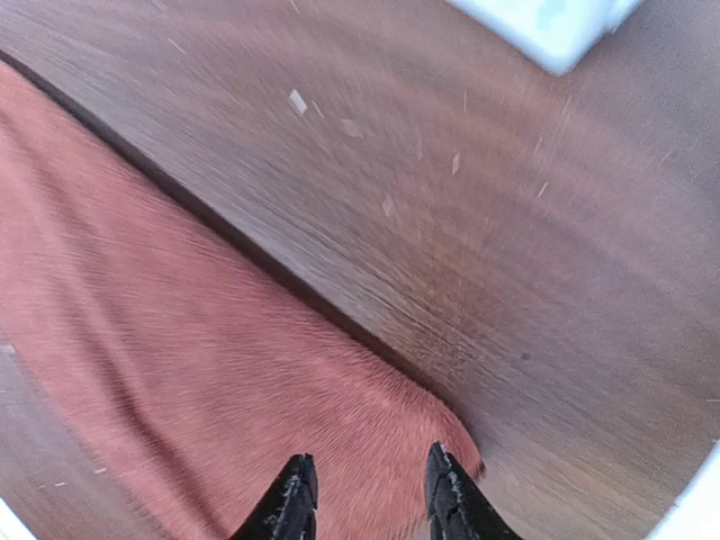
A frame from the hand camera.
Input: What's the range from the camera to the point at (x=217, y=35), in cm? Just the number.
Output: 13.9
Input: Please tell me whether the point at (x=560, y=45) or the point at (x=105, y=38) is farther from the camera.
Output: point at (x=105, y=38)
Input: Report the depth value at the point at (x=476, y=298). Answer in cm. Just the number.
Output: 13.1
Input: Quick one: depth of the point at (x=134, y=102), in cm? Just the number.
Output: 14.5
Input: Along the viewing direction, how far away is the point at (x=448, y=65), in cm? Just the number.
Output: 12.8
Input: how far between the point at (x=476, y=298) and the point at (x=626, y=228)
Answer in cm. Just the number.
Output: 6.7
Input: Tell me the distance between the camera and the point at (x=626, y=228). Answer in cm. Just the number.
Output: 12.3
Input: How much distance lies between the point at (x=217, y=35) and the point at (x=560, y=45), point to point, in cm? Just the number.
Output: 14.0
